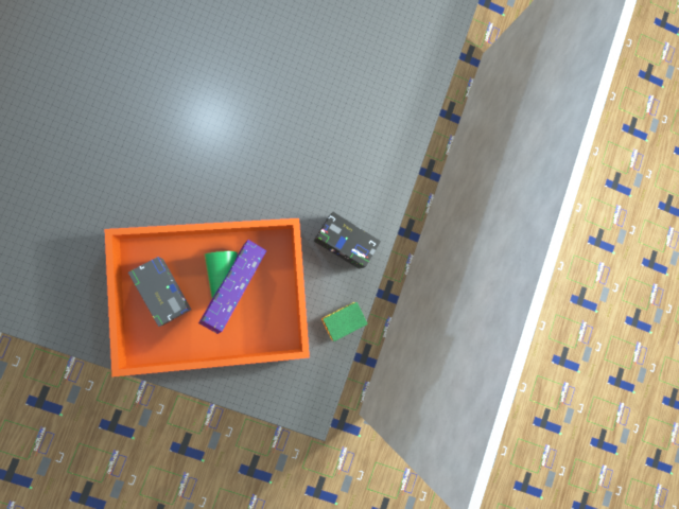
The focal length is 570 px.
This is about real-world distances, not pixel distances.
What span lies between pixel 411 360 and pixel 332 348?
475 mm

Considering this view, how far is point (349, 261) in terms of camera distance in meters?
1.28

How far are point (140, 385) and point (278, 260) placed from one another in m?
0.95

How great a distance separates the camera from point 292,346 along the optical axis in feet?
4.18

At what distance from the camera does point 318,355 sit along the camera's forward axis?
4.211ft

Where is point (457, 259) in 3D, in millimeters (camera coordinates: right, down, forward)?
(338, 14, 1620)

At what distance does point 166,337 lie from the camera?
1231 mm

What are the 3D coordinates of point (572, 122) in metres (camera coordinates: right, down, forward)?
(0.503, -0.285, 1.225)

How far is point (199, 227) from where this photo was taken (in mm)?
1191

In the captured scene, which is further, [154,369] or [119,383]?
[119,383]

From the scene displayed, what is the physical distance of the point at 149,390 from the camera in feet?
6.34

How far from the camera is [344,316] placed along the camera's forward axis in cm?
127.0

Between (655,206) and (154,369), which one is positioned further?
(655,206)

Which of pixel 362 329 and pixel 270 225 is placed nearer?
pixel 270 225

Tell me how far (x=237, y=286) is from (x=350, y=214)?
32.1cm

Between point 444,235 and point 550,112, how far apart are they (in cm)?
57.4

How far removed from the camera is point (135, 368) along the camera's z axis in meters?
1.15
